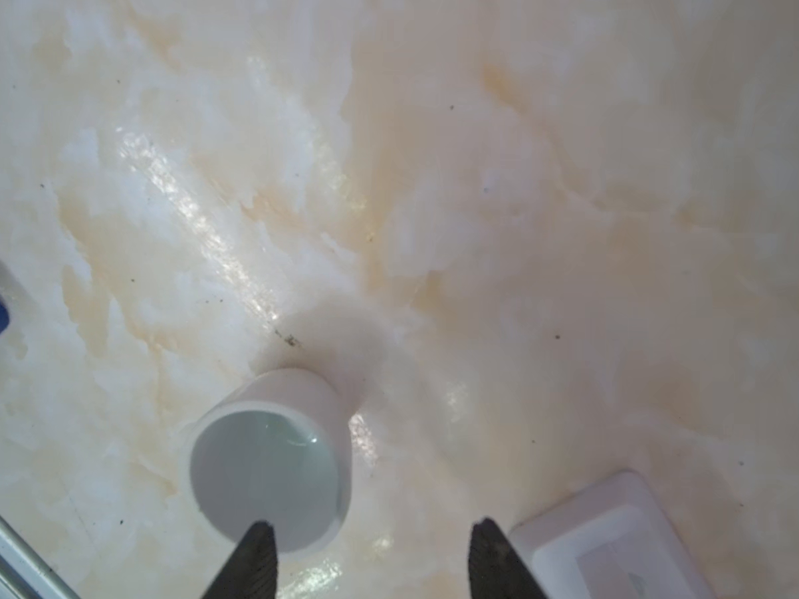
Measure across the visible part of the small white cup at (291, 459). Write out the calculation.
Physical size ≈ 4.3 cm
Edges: (188, 455), (351, 462)
Size in the image = √((351 − 188)² + (462 − 455)²) = 163 px
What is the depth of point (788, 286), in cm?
12.8
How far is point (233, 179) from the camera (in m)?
0.14
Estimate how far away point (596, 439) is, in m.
0.14
